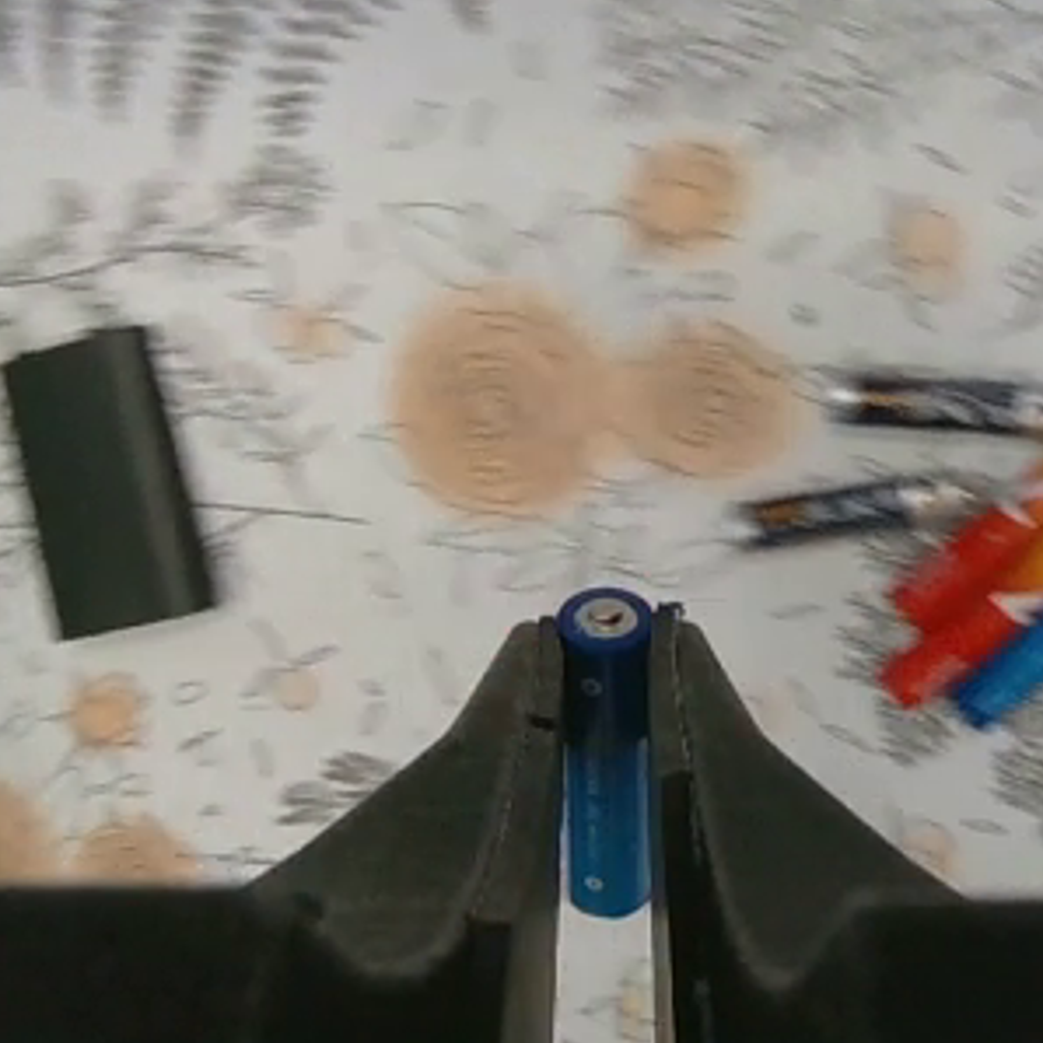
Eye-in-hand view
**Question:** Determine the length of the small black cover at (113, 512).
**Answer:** 61 millimeters

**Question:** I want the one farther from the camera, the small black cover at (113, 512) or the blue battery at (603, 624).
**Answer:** The small black cover

